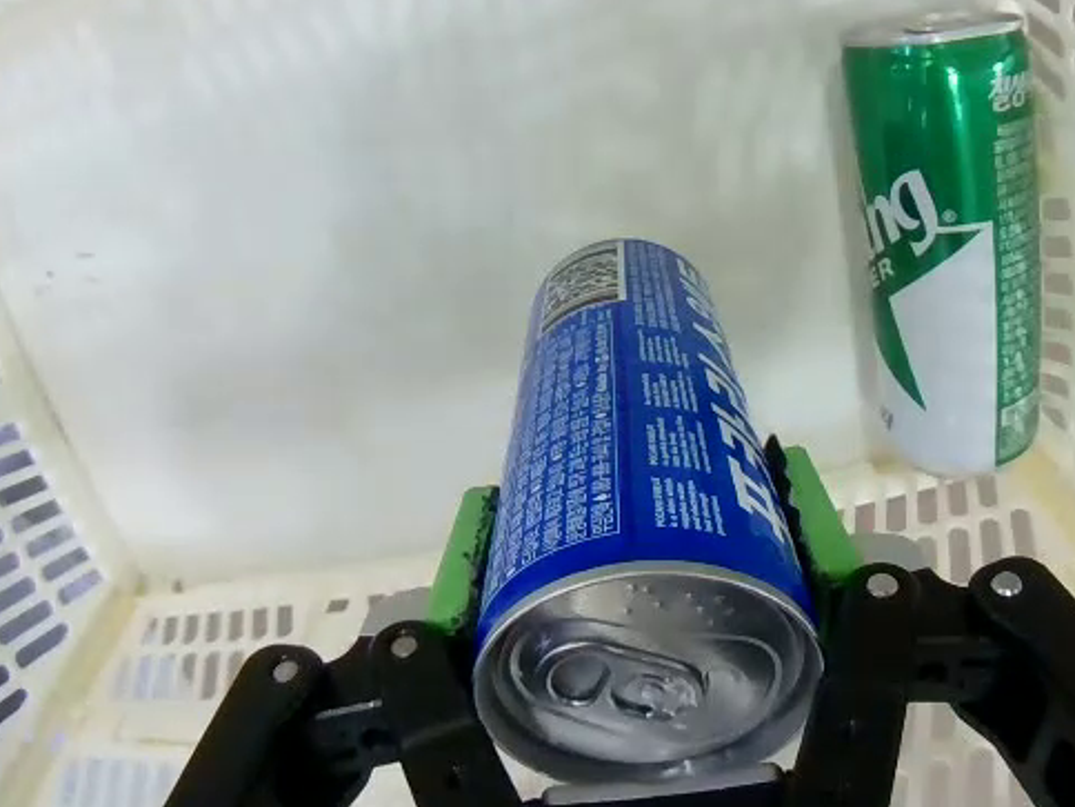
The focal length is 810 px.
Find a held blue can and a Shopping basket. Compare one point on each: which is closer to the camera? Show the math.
Held blue can: at (634, 410), depth: about 13.5 cm
Shopping basket: at (325, 98), depth: about 22.7 cm
Depths: 13.5 < 22.7
Closer to the camera: held blue can
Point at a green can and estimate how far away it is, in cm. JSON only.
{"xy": [949, 241], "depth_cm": 19.7}
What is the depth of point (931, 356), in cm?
21.3
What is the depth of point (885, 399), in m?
0.237
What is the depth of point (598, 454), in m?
0.125
